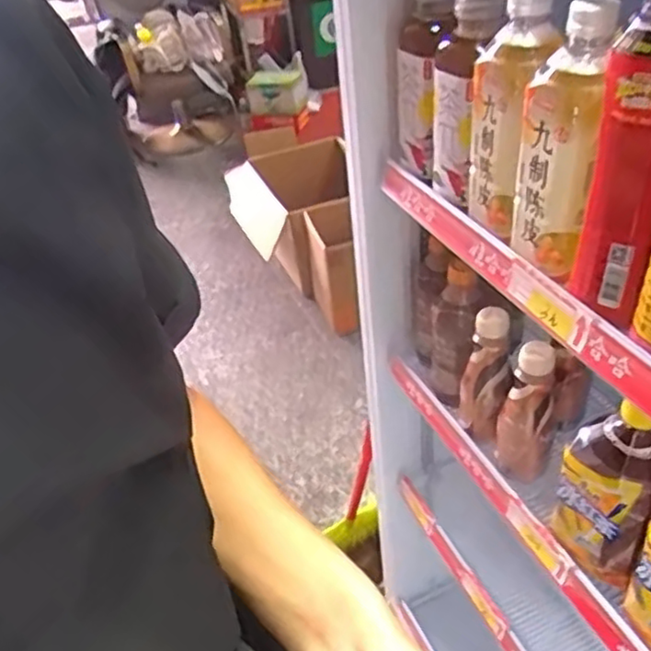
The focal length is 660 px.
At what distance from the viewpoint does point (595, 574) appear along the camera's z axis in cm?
57.0

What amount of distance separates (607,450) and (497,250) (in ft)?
0.61

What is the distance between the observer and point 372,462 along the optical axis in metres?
1.05

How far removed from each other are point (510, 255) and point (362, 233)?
291 mm

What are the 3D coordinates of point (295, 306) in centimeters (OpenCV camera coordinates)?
(-11.7, -7.3, 271.7)

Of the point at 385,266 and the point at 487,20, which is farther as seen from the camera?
the point at 385,266

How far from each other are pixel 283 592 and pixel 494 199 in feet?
1.20

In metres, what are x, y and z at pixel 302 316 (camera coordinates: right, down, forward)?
(-0.085, -0.032, 2.656)

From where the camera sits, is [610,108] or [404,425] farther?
[404,425]

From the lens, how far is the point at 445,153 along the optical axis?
1.965ft

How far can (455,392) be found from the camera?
763 mm

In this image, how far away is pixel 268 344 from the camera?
255.7 cm

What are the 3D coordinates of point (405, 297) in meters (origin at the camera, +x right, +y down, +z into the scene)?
(0.104, -0.035, 0.849)

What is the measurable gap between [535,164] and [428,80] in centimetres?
16.6

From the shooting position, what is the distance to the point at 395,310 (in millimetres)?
852

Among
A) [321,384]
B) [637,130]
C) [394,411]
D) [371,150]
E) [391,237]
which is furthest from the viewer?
[321,384]

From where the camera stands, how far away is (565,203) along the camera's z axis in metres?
0.48

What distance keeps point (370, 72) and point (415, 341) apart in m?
0.34

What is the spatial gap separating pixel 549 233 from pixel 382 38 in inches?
10.69

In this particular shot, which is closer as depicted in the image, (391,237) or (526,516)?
(526,516)

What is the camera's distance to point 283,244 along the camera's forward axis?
2915 millimetres

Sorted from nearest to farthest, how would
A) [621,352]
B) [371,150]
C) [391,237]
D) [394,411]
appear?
[621,352], [371,150], [391,237], [394,411]

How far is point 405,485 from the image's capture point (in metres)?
1.02
